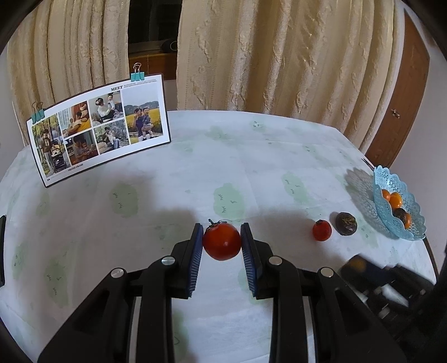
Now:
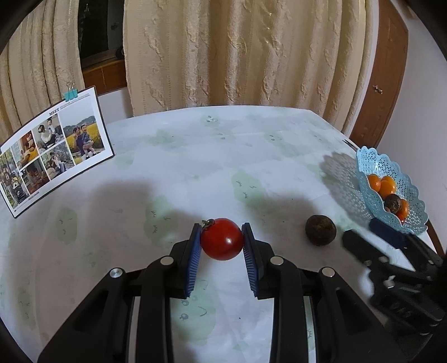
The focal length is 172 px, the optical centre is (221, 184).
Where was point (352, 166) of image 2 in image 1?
[368, 181]
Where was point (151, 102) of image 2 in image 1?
[192, 99]
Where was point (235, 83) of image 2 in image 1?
[273, 94]
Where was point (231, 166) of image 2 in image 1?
[280, 167]
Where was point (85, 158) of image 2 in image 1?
[142, 139]
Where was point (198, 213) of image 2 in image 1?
[260, 200]
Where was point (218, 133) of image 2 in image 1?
[265, 138]
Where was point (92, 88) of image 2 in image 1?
[159, 76]
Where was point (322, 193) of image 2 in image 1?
[346, 198]
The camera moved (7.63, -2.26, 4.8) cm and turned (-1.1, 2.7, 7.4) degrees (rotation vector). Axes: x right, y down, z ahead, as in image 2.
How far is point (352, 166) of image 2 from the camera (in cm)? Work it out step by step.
Same point in image 1: (368, 181)
Lens distortion: too large to triangulate
Depth ≈ 30.1 cm
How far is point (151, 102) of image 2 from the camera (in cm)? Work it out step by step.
Same point in image 1: (192, 99)
Lens distortion: too large to triangulate
Depth ≈ 53.7 cm
